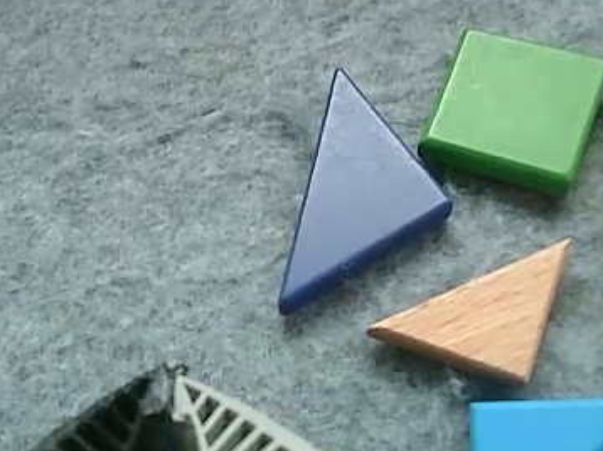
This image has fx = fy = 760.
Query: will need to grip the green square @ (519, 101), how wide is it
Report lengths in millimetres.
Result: 33mm.
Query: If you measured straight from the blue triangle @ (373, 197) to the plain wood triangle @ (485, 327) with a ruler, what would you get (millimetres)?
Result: 39mm.
